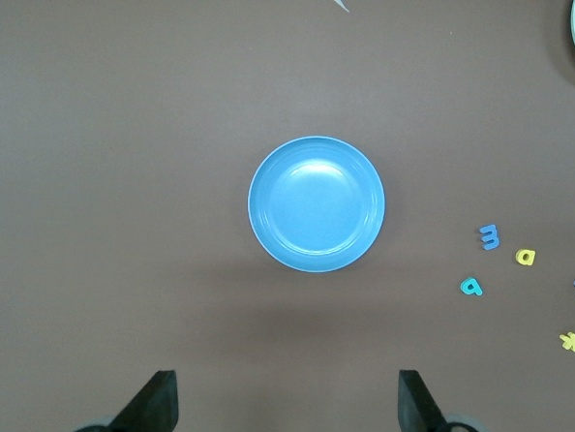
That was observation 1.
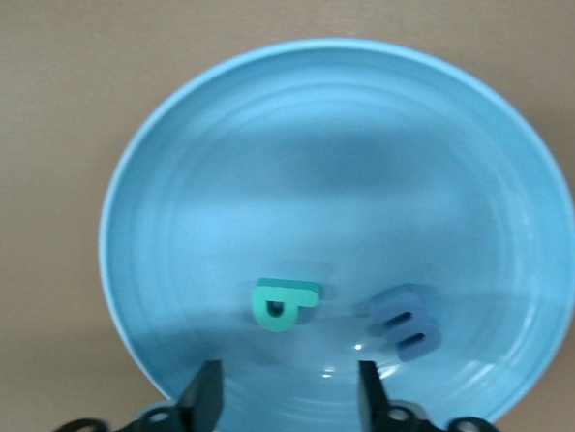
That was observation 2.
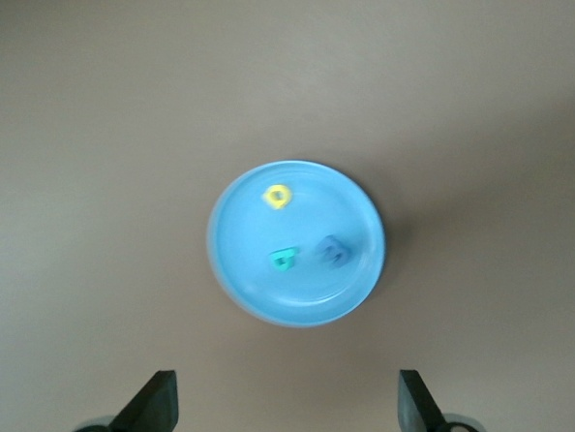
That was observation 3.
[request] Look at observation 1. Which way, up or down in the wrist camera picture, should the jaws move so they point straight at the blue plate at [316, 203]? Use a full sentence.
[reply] To face the blue plate at [316, 203] head-on, the arm should shift in its camera frame up.
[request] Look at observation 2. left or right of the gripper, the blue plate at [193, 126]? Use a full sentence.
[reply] To grasp the blue plate at [193, 126], the jaws have to slide left.
